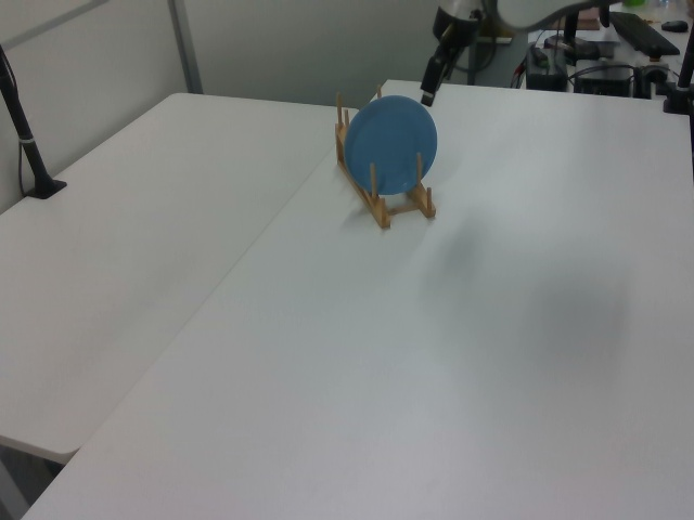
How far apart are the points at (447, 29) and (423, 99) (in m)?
0.131
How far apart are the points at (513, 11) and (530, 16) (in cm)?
2.4
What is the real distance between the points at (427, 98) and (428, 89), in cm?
3.6
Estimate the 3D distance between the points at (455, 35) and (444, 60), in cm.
5.0
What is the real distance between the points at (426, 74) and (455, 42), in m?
0.067
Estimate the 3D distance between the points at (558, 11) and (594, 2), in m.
0.045
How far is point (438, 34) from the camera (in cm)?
106.7
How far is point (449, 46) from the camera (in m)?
1.068
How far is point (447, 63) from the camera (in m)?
1.099
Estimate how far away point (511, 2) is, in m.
0.879
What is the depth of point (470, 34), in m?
1.052
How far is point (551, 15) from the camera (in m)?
0.883
